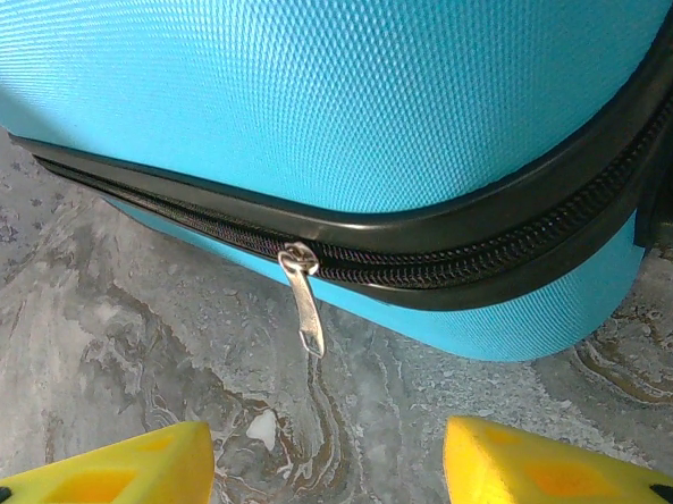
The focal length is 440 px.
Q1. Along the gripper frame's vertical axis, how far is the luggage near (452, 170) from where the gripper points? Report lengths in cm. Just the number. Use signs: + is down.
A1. -5.3

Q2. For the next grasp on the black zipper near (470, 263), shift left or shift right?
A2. right

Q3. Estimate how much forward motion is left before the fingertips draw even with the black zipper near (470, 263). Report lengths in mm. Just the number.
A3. 26

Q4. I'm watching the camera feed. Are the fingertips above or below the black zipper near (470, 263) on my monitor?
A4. below

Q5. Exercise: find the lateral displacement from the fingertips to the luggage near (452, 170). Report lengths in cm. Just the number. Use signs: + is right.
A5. 2.5

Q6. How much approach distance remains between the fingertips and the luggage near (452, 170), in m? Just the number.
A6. 0.020

